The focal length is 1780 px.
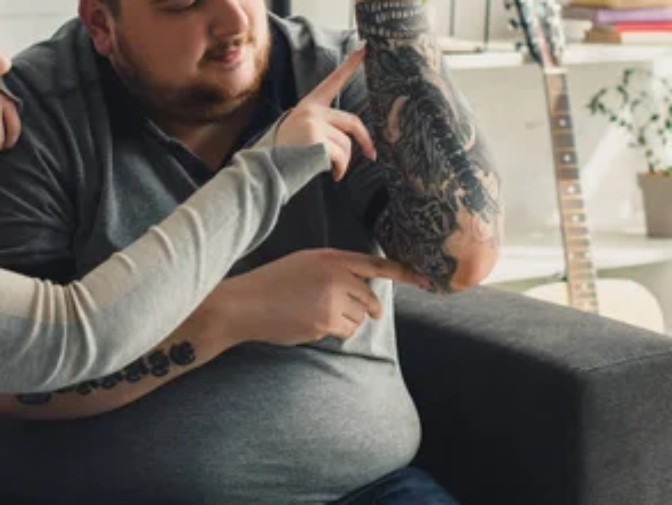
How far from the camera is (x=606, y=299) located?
10.00 ft

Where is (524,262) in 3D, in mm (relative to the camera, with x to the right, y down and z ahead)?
(330, 18, 3122)

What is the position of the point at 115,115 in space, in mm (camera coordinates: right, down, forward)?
(-232, -144, 1877)

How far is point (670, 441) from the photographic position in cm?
199

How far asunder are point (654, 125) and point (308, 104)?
2000mm

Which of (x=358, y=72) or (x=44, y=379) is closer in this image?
(x=44, y=379)

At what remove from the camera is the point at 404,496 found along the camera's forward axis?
6.13 ft

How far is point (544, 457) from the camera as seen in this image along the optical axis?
1.95m

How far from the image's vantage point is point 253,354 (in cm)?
183

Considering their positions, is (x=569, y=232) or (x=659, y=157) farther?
(x=659, y=157)

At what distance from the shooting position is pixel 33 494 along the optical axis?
1819mm

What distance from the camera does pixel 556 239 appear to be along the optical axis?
3312 millimetres

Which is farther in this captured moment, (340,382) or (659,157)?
(659,157)

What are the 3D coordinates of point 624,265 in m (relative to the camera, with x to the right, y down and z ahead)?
(0.53, 0.02, 3.29)

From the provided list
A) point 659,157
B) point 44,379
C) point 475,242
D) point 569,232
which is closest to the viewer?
point 44,379

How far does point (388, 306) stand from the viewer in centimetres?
199

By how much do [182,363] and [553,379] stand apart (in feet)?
1.41

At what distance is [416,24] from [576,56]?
4.31 ft

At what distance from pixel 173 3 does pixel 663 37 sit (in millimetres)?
1618

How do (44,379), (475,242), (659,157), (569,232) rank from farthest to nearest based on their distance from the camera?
1. (659,157)
2. (569,232)
3. (475,242)
4. (44,379)

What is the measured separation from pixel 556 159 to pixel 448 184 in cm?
117

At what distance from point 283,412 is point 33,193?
337 millimetres

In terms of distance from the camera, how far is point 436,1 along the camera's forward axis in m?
3.17
